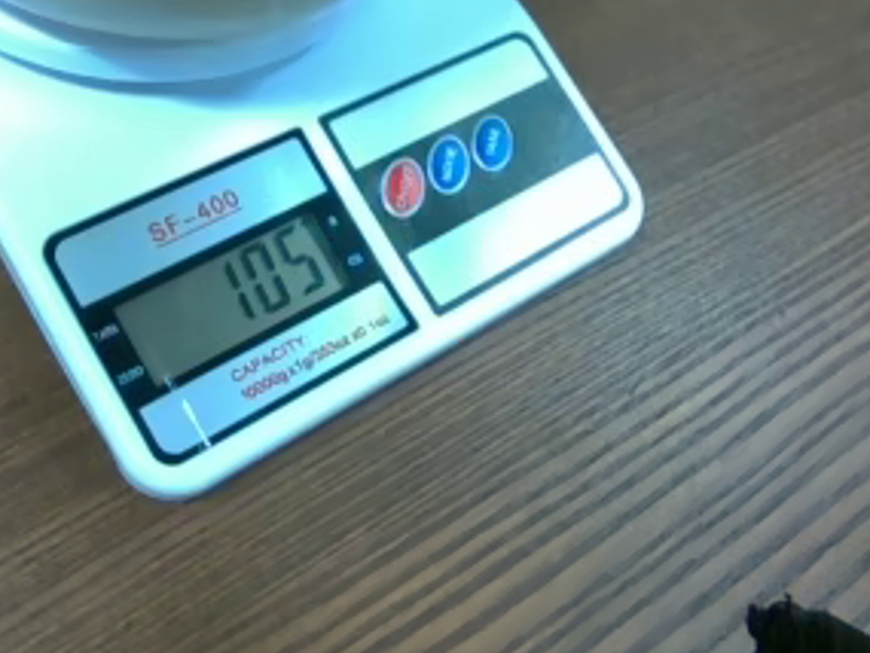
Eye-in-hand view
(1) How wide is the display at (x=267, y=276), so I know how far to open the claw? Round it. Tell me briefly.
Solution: Around 0.02 metres across.
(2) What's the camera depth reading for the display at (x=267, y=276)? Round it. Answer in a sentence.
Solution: It's roughly 0.22 metres from the lens.
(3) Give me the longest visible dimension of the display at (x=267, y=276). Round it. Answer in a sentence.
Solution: It's 0.05 metres long.
